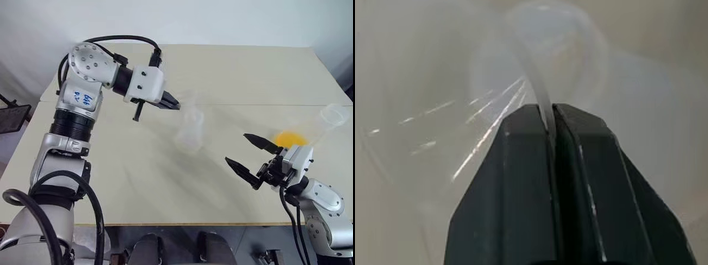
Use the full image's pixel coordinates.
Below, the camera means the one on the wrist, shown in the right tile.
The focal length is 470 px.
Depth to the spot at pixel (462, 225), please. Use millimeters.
Around 66 mm.
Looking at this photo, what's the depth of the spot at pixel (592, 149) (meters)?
Around 0.073 m.
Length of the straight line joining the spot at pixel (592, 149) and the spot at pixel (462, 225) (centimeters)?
Around 2.3 cm.
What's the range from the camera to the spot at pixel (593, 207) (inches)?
Around 2.6 in.
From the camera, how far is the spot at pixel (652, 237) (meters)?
Around 0.064 m.
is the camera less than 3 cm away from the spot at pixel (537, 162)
No.
